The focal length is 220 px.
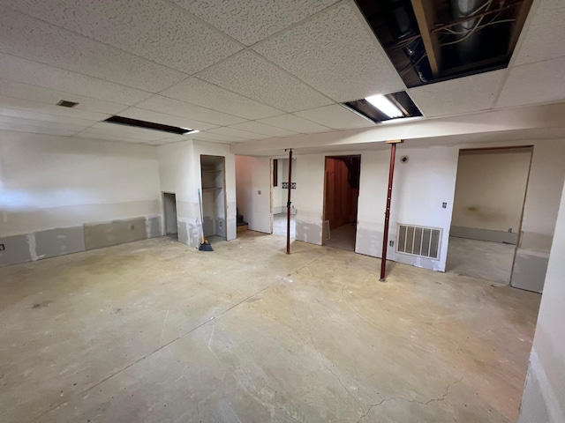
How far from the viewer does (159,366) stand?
1906 mm

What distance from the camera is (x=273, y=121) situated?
2.98 m

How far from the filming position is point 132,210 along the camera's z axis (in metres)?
5.36

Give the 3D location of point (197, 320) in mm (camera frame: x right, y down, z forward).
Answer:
(-951, 1218, 2510)

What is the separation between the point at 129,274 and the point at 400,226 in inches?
189

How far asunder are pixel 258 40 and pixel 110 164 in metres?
5.19

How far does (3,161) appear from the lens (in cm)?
380

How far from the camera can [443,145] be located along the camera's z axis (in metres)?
3.72

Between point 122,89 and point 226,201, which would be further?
point 226,201

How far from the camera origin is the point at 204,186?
5.85 meters

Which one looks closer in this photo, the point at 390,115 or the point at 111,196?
the point at 390,115

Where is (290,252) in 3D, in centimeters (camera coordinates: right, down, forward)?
(16, 87, 475)

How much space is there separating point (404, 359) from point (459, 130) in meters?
2.61

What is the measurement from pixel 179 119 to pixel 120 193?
129 inches

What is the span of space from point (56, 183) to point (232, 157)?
3.43 m

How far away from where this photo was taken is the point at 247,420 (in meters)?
1.48

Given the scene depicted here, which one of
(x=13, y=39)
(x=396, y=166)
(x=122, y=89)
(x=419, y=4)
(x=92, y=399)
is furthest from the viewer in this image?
(x=396, y=166)

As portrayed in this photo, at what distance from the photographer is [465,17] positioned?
118 cm

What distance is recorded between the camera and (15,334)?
88.7 inches

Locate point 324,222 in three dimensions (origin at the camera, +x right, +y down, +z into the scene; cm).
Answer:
(101, 26, 539)

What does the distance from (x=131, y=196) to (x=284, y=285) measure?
438 centimetres

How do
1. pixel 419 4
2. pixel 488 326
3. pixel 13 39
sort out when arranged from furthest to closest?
pixel 488 326
pixel 13 39
pixel 419 4

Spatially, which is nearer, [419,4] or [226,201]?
[419,4]
